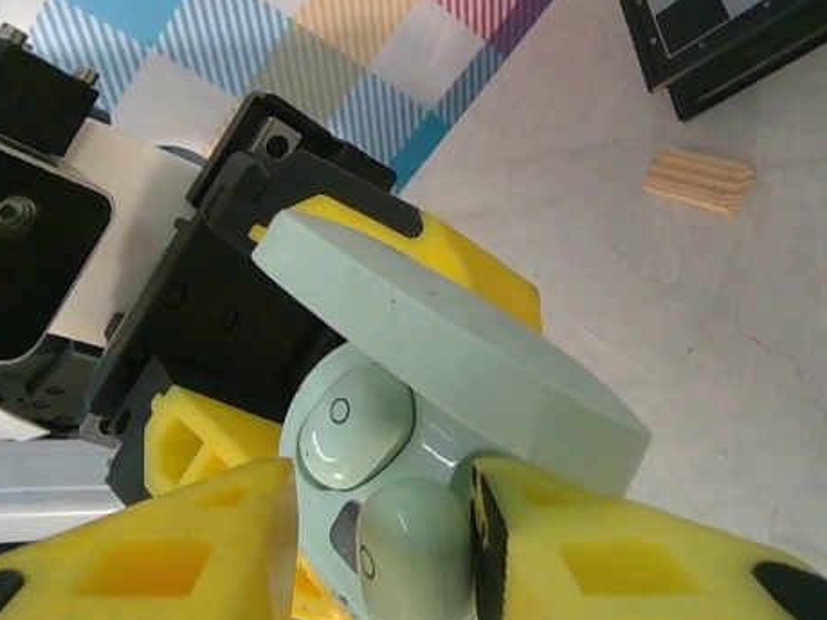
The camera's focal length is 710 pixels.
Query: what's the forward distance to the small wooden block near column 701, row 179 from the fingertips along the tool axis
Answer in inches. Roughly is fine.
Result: 13 inches.
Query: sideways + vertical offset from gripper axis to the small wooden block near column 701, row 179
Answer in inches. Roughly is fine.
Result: 8 inches to the right; 4 inches down.
